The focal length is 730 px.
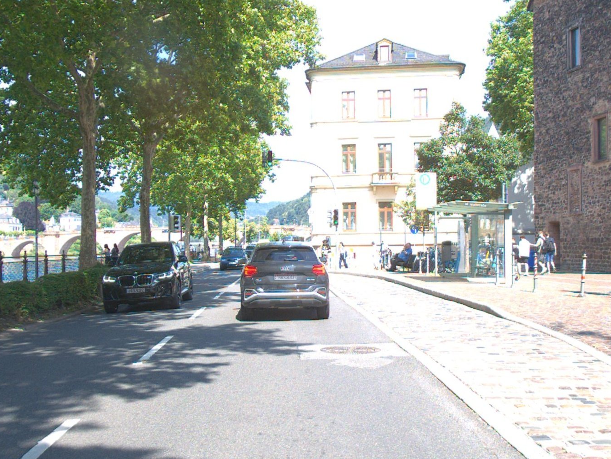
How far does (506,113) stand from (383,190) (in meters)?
17.2

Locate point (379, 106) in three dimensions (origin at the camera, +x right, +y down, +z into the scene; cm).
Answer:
(554, -881, 5530)

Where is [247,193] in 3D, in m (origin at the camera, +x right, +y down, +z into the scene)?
(-5.72, -3.37, 73.14)

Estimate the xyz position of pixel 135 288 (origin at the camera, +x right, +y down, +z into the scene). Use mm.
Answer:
(-4211, 1381, 18120)

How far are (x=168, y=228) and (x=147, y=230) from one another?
4304 millimetres

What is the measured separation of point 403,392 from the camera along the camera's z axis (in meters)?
7.36

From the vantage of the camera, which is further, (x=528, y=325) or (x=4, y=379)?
(x=528, y=325)

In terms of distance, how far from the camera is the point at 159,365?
931 centimetres

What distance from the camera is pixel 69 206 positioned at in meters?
37.9

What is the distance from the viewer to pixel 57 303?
18571 mm

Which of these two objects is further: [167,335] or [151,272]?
[151,272]

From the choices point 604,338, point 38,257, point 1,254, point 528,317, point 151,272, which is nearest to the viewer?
point 604,338

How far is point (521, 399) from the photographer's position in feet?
22.8

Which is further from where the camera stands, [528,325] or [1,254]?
[1,254]

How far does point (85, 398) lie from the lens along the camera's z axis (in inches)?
294

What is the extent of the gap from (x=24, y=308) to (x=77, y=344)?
4.99m

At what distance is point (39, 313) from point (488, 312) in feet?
33.7

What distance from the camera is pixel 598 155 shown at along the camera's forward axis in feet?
116

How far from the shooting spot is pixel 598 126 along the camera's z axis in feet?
116

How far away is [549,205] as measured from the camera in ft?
132

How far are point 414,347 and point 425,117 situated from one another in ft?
151

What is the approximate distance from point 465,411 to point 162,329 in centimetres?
794

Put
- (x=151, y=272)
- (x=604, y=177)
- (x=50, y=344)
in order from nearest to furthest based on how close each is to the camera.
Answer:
(x=50, y=344)
(x=151, y=272)
(x=604, y=177)
